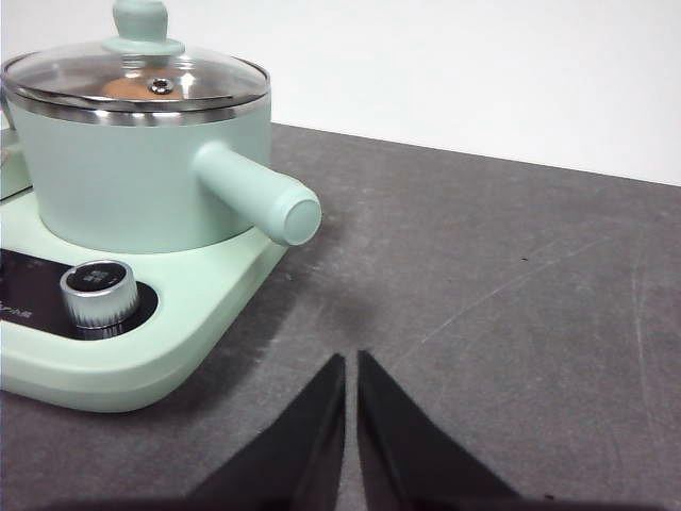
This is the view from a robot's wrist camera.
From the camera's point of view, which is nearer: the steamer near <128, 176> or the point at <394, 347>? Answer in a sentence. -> Between the steamer near <128, 176> and the point at <394, 347>, the one more in the foreground is the steamer near <128, 176>.
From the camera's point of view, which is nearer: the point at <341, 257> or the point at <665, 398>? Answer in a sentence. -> Between the point at <341, 257> and the point at <665, 398>, the one more in the foreground is the point at <665, 398>.
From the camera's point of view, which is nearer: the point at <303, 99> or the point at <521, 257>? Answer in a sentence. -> Between the point at <303, 99> and the point at <521, 257>, the one more in the foreground is the point at <521, 257>.
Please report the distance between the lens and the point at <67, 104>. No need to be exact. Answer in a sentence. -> Looking through the camera, the point at <67, 104> is about 25 centimetres away.
